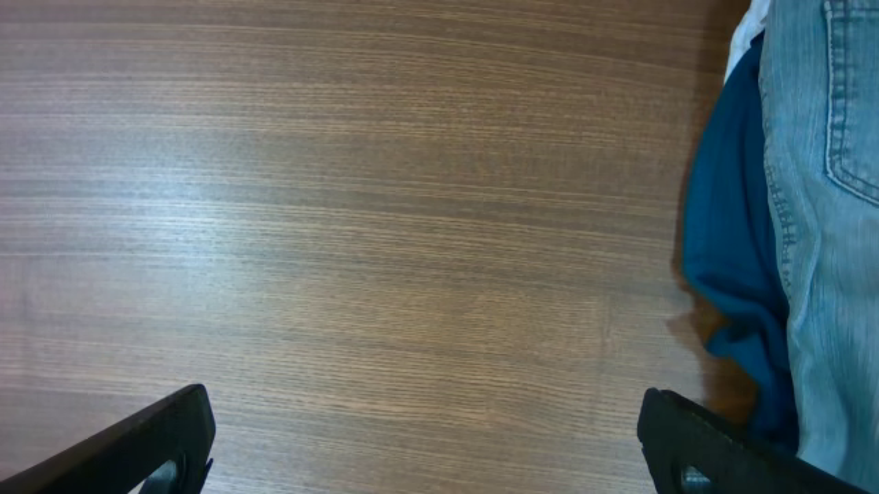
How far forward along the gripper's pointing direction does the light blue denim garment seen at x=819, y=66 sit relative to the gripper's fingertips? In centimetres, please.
about 21.7 cm
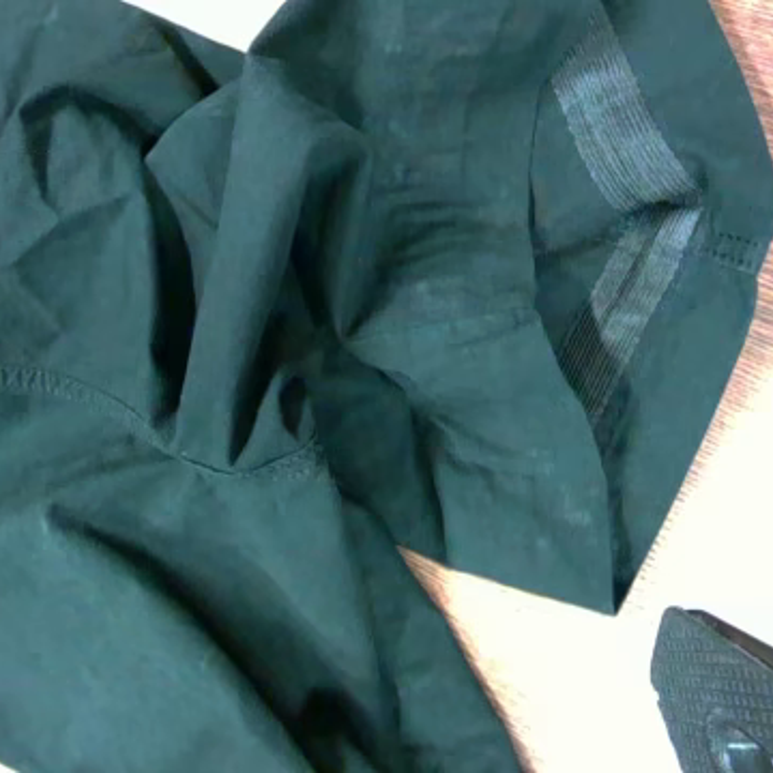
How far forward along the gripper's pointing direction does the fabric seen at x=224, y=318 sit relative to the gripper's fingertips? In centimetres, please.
about 12.7 cm
